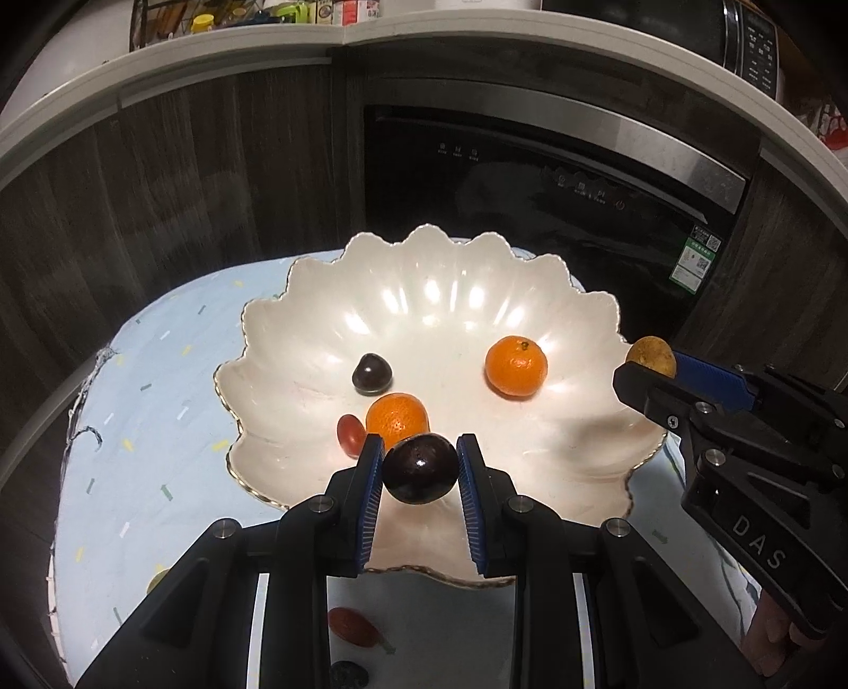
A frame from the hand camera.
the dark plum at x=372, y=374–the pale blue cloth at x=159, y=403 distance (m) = 0.197
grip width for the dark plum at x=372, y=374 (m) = 0.028
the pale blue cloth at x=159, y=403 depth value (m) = 0.216
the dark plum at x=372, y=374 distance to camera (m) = 0.223
